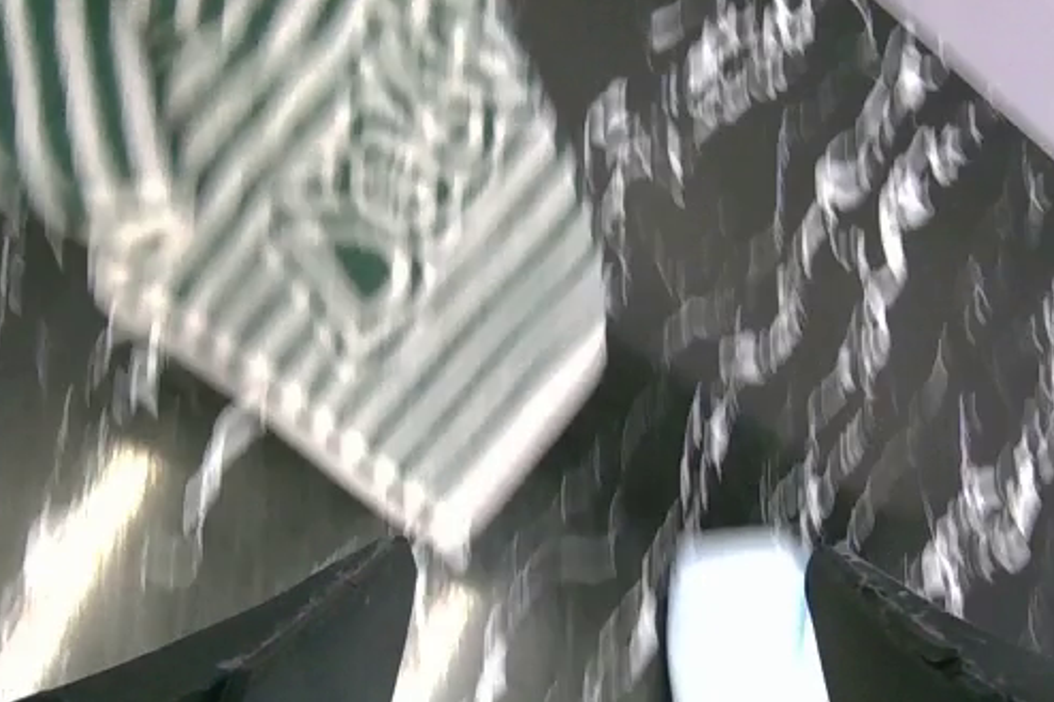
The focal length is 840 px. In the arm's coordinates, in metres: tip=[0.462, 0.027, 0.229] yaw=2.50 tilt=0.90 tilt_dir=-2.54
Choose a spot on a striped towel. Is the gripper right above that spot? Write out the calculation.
Striped towel: at (291, 141)
Spot straight below the gripper: (423, 489)
Error right in the picture ≈ -0.053 m
Error up in the picture ≈ 0.131 m
Picture right, in the arm's axes = (cos(yaw), sin(yaw)) = (cos(2.50), sin(2.50)) = (-0.801, 0.598)
Picture up, in the arm's axes = (-sin(yaw), cos(yaw)) = (-0.598, -0.801)
Move = error right × picture right + error up × picture up = -0.053 × (-0.801, 0.598) + 0.131 × (-0.598, -0.801) = (-0.036, -0.137) m
New position = tip + move = (0.462, 0.027) + (-0.036, -0.137) = (0.426, -0.110) m
Length of the move = √((-0.036)² + (-0.137)²) = 0.142 m
Lined up (within 0.02 m)? 0.142 ≥ 0.02, so no
